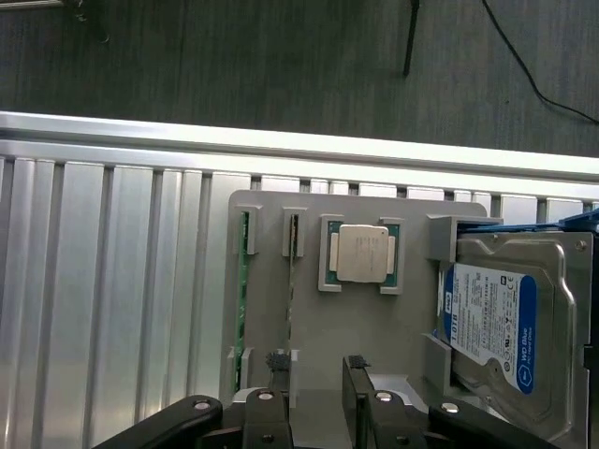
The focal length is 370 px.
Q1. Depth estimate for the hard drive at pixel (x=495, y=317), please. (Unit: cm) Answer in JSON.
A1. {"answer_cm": 20.9}

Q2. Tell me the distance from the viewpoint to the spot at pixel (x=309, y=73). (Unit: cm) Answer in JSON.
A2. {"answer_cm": 114.0}

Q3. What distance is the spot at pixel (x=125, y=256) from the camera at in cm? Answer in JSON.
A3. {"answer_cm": 29.3}

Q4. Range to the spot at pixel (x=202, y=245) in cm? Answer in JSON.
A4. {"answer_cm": 29.8}

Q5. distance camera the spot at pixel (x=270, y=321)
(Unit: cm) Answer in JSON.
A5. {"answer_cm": 28.8}

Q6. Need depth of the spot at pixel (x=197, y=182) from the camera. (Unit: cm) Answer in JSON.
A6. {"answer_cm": 29.7}

